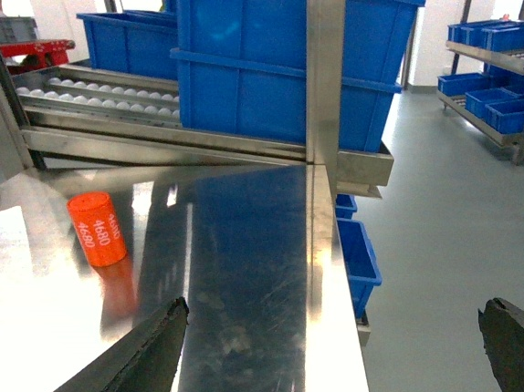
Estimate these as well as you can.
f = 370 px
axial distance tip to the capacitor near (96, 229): 29.1 centimeters.
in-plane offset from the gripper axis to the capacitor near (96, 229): Left 25.5 centimeters; down 15.0 centimeters.
